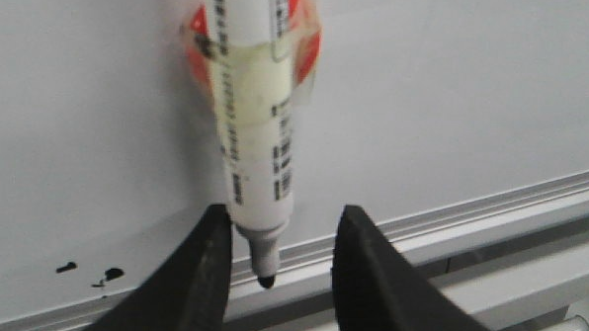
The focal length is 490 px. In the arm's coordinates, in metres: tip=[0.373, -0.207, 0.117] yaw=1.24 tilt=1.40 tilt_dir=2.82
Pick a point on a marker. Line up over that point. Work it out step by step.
Marker: pixel (250, 81)
Where the gripper would land: (283, 239)
Error right in the picture ≈ -0.005 m
Error up in the picture ≈ -0.004 m
Picture right, in the arm's axes = (cos(yaw), sin(yaw)) = (cos(1.24), sin(1.24)) = (0.325, 0.946)
Picture up, in the arm's axes = (-sin(yaw), cos(yaw)) = (-0.946, 0.325)
Move = error right * picture right + error up * picture up = -0.005 * (0.325, 0.946) + (-0.004) * (-0.946, 0.325) = (0.002, -0.006) m
Target = tip + move = (0.373, -0.207) + (0.002, -0.006) = (0.375, -0.213) m
Distance to move = sqrt(0.002^2 + (-0.006)^2) = 0.006 m
Already lined up (within 0.02 m)? 0.006 < 0.02, so yes
